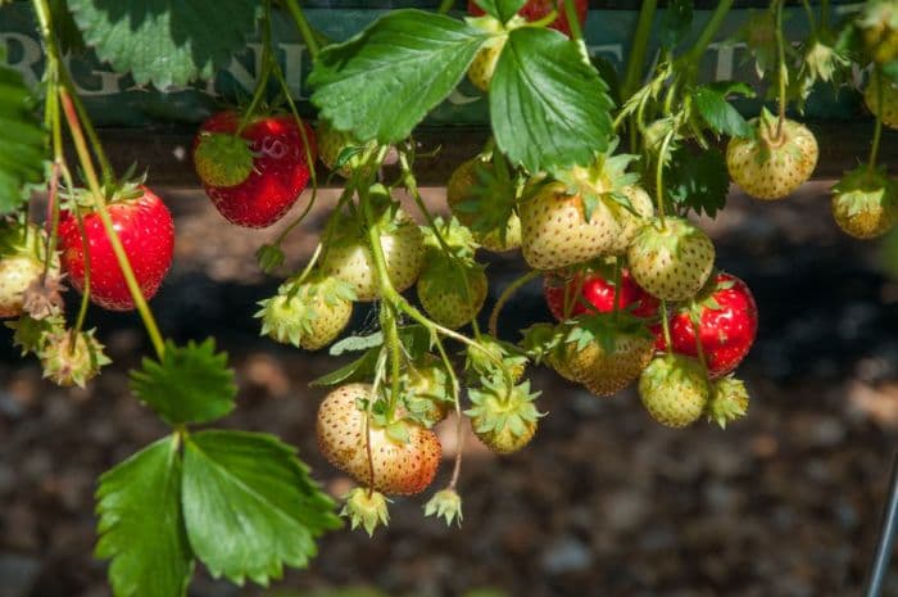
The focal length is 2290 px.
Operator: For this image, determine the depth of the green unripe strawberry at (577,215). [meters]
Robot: 0.642 meters, roughly.
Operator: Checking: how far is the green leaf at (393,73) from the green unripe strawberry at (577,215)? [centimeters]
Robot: Straight line: 6.7 centimeters.
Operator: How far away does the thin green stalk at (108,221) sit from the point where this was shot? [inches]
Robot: Depth: 25.0 inches.
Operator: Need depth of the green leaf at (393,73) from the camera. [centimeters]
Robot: Depth: 62.3 centimeters.
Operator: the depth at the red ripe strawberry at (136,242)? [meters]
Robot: It's about 0.710 meters away.
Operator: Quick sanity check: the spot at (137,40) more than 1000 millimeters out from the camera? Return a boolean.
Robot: false
